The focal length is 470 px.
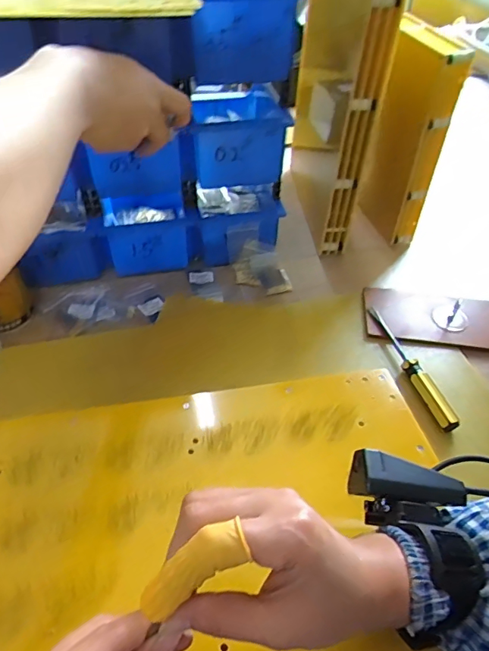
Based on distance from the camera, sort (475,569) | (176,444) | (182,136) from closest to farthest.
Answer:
1. (475,569)
2. (176,444)
3. (182,136)

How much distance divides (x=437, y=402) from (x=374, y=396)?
0.225ft

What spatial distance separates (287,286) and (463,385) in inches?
9.09

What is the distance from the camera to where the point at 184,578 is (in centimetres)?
20.4

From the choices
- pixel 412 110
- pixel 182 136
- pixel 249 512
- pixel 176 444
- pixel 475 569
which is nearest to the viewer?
pixel 249 512

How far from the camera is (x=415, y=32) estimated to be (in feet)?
1.838

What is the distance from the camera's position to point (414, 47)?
0.553m

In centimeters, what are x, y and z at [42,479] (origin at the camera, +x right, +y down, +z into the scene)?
(-15.1, 11.5, 34.6)

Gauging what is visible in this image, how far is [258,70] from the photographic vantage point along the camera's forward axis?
17.95 inches

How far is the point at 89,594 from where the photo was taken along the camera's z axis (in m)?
0.294

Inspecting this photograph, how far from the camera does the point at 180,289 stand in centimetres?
58.6

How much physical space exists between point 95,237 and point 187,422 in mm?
261

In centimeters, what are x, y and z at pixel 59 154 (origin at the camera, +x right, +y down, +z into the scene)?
(-10.9, -10.1, 27.4)

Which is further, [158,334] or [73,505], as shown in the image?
[158,334]

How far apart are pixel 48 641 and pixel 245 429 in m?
0.193

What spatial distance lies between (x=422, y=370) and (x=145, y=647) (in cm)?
36.0

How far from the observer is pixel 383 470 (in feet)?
0.991

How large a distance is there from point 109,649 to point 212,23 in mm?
469

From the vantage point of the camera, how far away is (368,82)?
1.587 ft

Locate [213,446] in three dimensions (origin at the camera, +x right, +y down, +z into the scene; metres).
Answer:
(-0.025, 0.099, 0.379)

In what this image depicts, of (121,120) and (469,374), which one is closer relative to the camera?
(121,120)

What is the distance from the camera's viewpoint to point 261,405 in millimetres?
411

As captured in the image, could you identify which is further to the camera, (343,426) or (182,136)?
(182,136)
